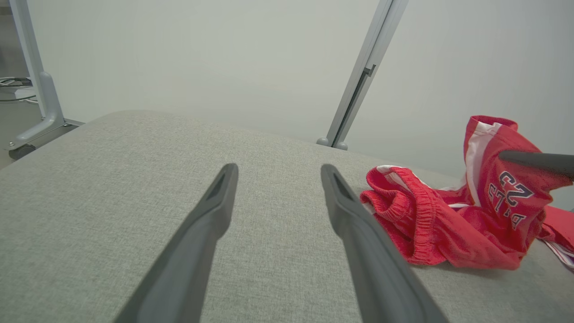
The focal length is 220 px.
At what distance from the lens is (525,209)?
0.776ft

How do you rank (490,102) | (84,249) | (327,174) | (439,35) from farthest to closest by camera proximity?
1. (490,102)
2. (439,35)
3. (84,249)
4. (327,174)

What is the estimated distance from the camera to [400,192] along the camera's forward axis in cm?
24.9

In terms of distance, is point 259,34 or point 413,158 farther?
point 413,158

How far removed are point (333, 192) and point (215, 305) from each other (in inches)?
6.04

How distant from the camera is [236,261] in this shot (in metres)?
0.203

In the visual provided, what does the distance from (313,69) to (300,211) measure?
0.518 metres

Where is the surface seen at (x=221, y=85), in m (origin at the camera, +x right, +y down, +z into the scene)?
(-0.208, -0.224, 0.711)

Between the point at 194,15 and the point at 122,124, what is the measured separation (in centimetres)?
41.3

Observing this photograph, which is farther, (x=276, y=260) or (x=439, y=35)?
(x=439, y=35)

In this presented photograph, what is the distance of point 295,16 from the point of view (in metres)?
0.595

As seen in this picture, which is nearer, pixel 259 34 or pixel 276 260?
pixel 276 260

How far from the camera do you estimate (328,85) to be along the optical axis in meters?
0.691

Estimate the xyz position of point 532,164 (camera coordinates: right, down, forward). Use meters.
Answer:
(0.282, 0.011, 0.239)

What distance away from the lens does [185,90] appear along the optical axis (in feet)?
2.392

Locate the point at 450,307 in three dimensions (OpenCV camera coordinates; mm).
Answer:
(162, 151, 209)

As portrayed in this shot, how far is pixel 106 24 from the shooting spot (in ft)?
2.077

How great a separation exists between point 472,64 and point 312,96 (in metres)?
0.478

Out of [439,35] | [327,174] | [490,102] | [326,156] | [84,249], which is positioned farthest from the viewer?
[490,102]

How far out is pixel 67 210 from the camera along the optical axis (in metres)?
0.210

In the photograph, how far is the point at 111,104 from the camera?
782mm

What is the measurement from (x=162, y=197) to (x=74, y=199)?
0.281 ft

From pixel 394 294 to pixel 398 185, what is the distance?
0.231 metres
